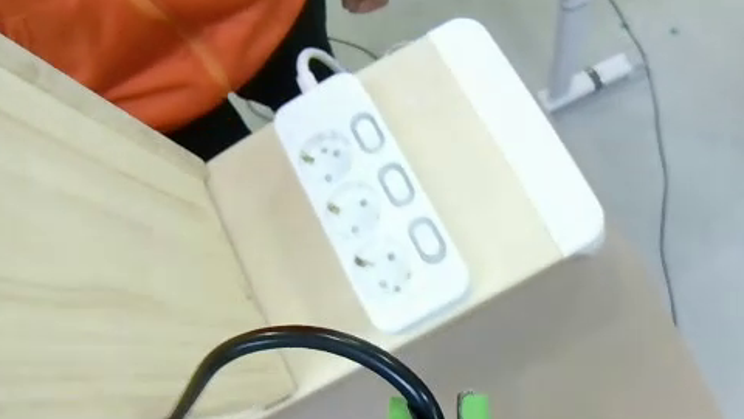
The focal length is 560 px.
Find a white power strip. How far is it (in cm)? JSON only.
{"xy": [378, 213], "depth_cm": 35.7}
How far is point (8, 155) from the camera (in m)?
0.191
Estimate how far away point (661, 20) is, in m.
1.411
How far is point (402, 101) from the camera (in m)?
0.410
